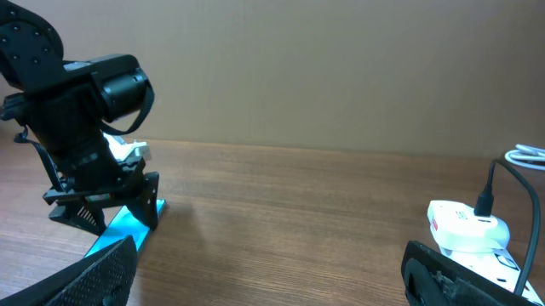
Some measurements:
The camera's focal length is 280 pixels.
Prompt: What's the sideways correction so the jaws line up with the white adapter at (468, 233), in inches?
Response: For the fingers to line up with the white adapter at (468, 233), the hand should shift 8.3 in right.

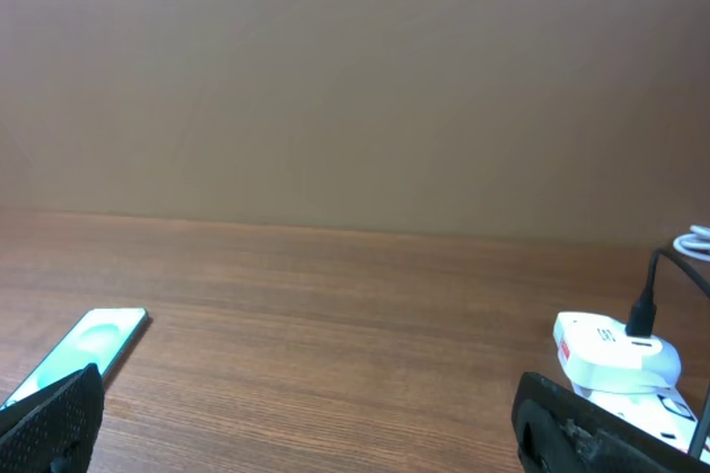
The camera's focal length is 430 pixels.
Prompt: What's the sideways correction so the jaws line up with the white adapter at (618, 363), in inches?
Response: For the fingers to line up with the white adapter at (618, 363), the hand should shift 8.3 in right.

